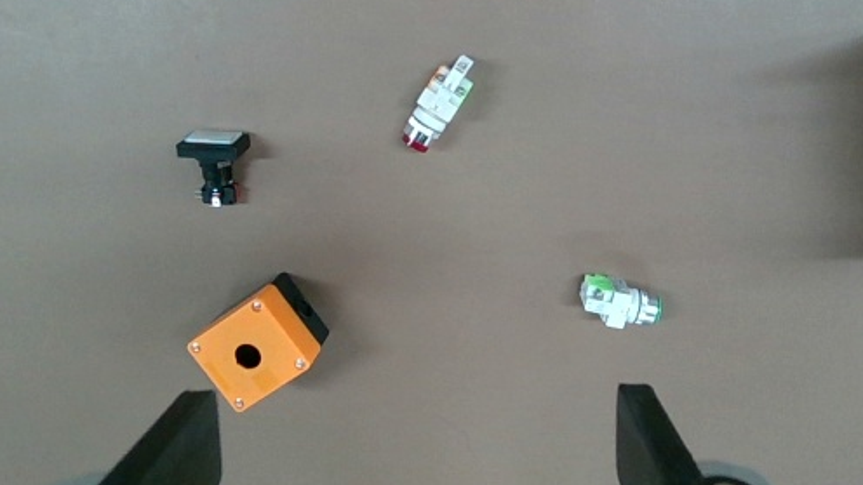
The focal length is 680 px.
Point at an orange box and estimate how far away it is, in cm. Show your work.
Pixel: (263, 345)
Edges: (235, 308), (287, 382)
Size in the image = √((287 - 235)² + (382 - 308)²) = 90 px
True size ≈ 7.3 cm
Depth = focal length × true size / size in the image = 680 × 7.3 / 90 = 55.2 cm
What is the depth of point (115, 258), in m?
0.602
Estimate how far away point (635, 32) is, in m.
0.540
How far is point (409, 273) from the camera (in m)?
0.588
